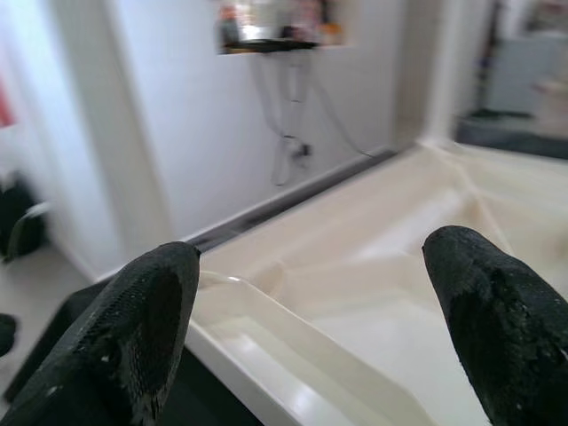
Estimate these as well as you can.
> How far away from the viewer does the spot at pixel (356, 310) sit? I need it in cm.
Depth: 26.2 cm.
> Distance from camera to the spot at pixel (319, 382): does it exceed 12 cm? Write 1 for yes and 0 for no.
1
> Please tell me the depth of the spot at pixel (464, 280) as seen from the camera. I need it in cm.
Looks like 7.9 cm.
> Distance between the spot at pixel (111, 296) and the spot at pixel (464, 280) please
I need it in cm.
About 7.3 cm, straight-line.
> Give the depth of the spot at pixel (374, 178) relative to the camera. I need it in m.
Maybe 0.437 m.
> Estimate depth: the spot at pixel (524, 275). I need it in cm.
7.0 cm or so.
